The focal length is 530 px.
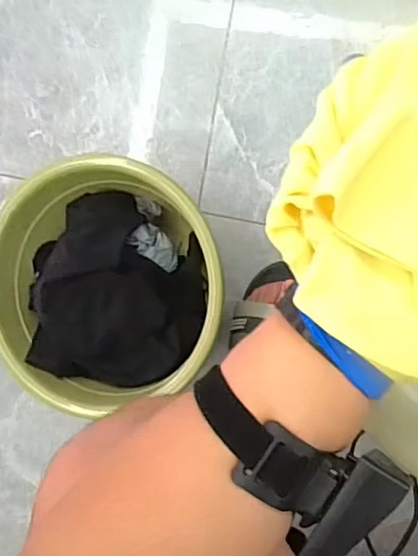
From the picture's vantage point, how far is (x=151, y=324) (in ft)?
2.835

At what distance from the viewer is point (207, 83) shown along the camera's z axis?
93.5 cm

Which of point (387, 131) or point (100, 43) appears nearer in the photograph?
point (387, 131)

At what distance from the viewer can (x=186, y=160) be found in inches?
37.35

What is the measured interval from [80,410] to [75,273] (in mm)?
221

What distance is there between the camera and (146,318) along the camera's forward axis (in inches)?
33.91

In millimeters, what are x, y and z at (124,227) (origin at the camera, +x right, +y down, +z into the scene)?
(-117, -69, 852)

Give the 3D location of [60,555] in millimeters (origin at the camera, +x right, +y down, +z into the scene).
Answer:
(-77, 149, 285)

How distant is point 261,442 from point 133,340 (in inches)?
23.62

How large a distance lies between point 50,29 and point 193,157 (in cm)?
32.7

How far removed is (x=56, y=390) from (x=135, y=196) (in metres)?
0.330

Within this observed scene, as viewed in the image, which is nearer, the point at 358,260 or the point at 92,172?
the point at 358,260

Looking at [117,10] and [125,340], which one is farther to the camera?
[117,10]

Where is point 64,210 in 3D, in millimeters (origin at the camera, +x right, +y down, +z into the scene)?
(-212, -96, 902)

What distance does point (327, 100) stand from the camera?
253 millimetres

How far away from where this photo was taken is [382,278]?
0.237 meters

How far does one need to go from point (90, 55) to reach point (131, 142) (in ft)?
0.517

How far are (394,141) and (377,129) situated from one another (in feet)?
0.034

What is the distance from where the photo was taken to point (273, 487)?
0.835 feet

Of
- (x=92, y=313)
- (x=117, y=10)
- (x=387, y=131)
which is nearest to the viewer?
(x=387, y=131)

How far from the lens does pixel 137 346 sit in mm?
847

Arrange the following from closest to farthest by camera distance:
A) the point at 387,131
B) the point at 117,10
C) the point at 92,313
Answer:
the point at 387,131 < the point at 92,313 < the point at 117,10

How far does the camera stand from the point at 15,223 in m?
0.873
